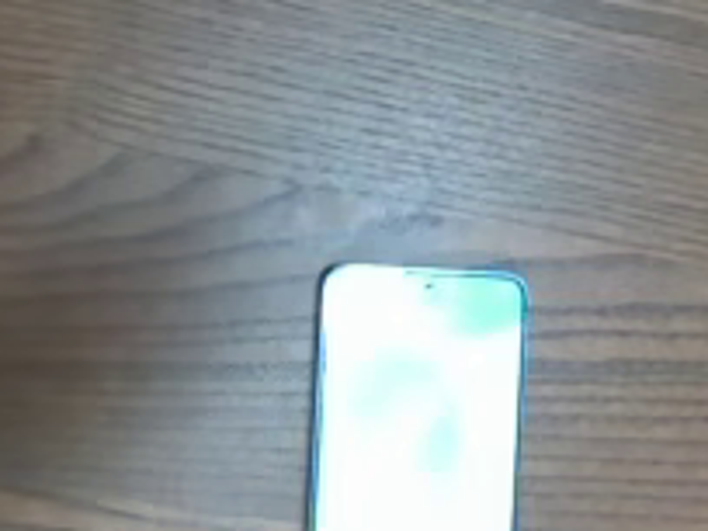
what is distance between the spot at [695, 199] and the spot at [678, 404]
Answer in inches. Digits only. 3.1
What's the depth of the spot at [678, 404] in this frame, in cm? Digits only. 43.7
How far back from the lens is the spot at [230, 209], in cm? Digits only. 40.2
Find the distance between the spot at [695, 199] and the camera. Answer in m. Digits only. 0.435
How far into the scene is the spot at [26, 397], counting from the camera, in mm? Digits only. 392
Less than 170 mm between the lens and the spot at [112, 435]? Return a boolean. false
